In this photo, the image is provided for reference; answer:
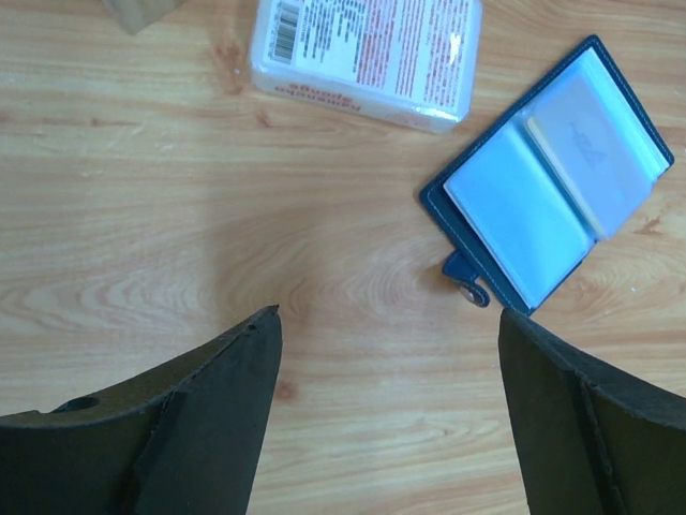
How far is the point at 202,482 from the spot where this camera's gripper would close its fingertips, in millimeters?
76

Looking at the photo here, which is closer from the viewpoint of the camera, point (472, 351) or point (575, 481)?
point (575, 481)

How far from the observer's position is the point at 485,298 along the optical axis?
0.244 meters

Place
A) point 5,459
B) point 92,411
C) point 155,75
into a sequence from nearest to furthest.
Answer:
point 5,459
point 92,411
point 155,75

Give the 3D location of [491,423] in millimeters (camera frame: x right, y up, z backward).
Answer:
(91, -102, -274)

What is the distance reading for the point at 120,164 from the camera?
0.760 ft

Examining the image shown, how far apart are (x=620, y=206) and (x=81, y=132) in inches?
11.79

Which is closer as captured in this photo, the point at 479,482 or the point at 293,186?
the point at 293,186

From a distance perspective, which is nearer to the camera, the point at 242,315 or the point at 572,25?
the point at 242,315

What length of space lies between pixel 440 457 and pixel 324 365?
0.091 m

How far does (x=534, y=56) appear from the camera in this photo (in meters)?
0.273

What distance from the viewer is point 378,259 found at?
0.846 ft

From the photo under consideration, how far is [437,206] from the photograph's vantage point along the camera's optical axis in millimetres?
255

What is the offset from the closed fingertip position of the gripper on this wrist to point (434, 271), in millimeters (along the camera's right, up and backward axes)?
(38, 11, -116)

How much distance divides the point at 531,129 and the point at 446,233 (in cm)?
8.0

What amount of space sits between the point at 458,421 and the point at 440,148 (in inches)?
6.34

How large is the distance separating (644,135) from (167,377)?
0.313 meters

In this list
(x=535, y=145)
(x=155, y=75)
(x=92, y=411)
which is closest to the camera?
(x=92, y=411)

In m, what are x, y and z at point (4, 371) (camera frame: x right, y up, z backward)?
(-0.152, -0.052, -0.224)

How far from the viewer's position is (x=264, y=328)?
0.420 feet

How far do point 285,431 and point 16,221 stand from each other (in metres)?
0.161

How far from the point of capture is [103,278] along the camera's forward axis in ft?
0.759

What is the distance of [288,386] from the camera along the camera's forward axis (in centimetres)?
25.0

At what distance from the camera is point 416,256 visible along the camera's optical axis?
0.859 ft

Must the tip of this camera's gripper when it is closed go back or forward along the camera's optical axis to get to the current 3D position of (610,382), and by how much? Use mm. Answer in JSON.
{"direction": "back", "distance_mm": 66}

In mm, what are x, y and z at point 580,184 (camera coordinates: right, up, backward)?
(145, 45, -269)

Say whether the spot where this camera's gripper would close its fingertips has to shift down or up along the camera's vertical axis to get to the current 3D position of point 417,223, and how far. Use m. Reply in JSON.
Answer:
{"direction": "up", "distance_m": 0.038}
